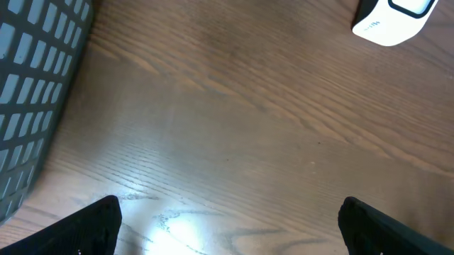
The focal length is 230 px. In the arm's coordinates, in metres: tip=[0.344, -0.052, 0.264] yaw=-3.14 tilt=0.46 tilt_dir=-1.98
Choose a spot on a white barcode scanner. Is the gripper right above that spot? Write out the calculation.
White barcode scanner: pixel (390, 20)
Spot straight below the gripper: (193, 142)
Gap right in the picture ≈ 0.295 m
Gap up in the picture ≈ 0.195 m
Picture right, in the arm's axes = (cos(yaw), sin(yaw)) = (cos(-3.14), sin(-3.14)) = (-1.000, -0.002)
Picture up, in the arm's axes = (-sin(yaw), cos(yaw)) = (0.002, -1.000)
Move = gap right * picture right + gap up * picture up = 0.295 * (-1.000, -0.002) + 0.195 * (0.002, -1.000) = (-0.295, -0.196) m
New position = tip + move = (0.344, -0.052) + (-0.295, -0.196) = (0.049, -0.248) m
Length of the move = sqrt((-0.295)^2 + (-0.196)^2) = 0.354 m
Lined up (within 0.02 m)? 0.354 >= 0.02, so no
